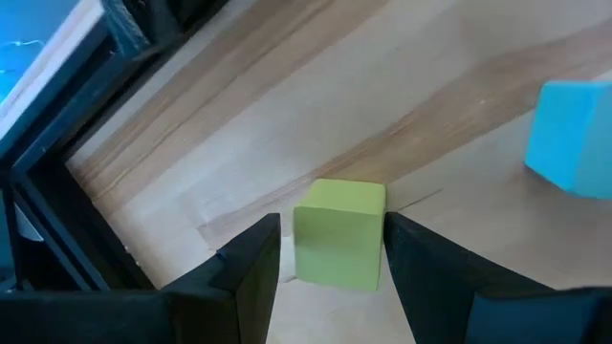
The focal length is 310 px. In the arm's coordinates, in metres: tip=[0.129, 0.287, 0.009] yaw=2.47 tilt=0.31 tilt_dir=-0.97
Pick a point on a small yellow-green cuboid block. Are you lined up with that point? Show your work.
Small yellow-green cuboid block: at (340, 232)
Going straight down, the gripper lands at: (336, 228)
Gap right in the picture ≈ 0.002 m
Gap up in the picture ≈ 0.000 m
Picture right, in the arm's axes = (cos(yaw), sin(yaw)) = (cos(2.47), sin(2.47)) = (-0.783, 0.622)
Picture up, in the arm's axes = (-sin(yaw), cos(yaw)) = (-0.622, -0.783)
Move = gap right × picture right + gap up × picture up = 0.002 × (-0.783, 0.622) + 0.000 × (-0.622, -0.783) = (-0.002, 0.001) m
Target = tip + move = (0.129, 0.287) + (-0.002, 0.001) = (0.127, 0.288) m
Length of the move = √((-0.002)² + 0.001²) = 0.002 m
Lined up (within 0.02 m)? 0.002 < 0.02, so yes
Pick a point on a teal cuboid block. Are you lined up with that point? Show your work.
Teal cuboid block: at (572, 137)
Going straight down, the gripper lands at: (336, 228)
Gap right in the picture ≈ 0.063 m
Gap up in the picture ≈ 0.035 m
Picture right, in the arm's axes = (cos(yaw), sin(yaw)) = (cos(2.47), sin(2.47)) = (-0.783, 0.622)
Picture up, in the arm's axes = (-sin(yaw), cos(yaw)) = (-0.622, -0.783)
Move = gap right × picture right + gap up × picture up = 0.063 × (-0.783, 0.622) + 0.035 × (-0.622, -0.783) = (-0.071, 0.012) m
Target = tip + move = (0.129, 0.287) + (-0.071, 0.012) = (0.058, 0.299) m
Length of the move = √((-0.071)² + 0.012²) = 0.072 m
Lined up (within 0.02 m)? 0.072 ≥ 0.02, so no
